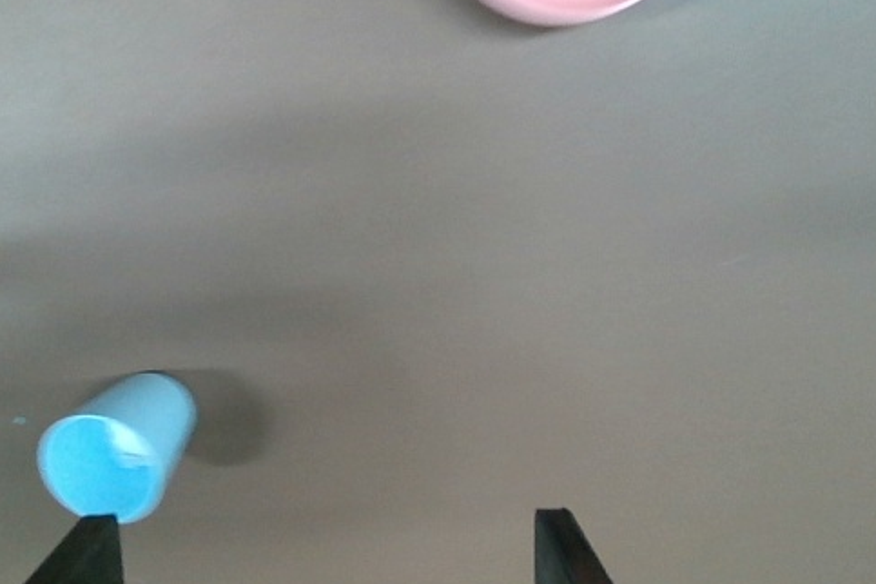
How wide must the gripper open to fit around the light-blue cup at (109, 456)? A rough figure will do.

4 in

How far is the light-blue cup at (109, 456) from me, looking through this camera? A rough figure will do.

17 in

